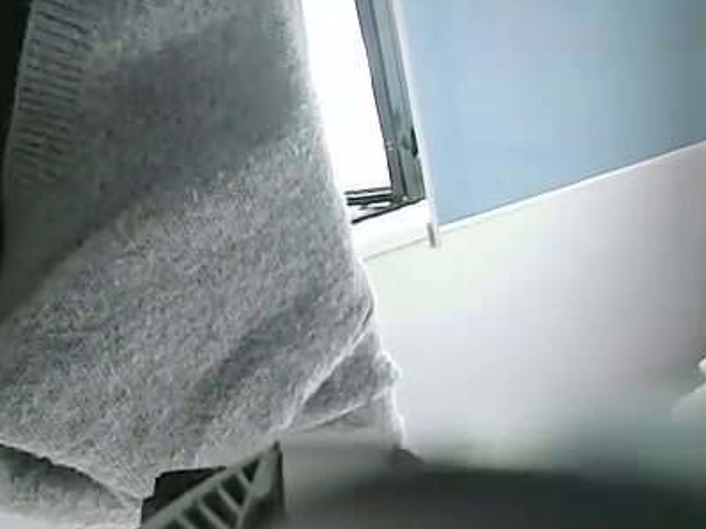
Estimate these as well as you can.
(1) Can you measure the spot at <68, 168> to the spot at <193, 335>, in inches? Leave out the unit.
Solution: 3.9
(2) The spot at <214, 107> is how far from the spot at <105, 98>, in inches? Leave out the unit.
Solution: 2.0
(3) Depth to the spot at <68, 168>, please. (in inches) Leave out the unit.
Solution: 15.0
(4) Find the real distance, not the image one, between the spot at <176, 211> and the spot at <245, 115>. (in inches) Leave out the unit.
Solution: 2.2
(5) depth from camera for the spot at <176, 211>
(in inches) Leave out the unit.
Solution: 15.0
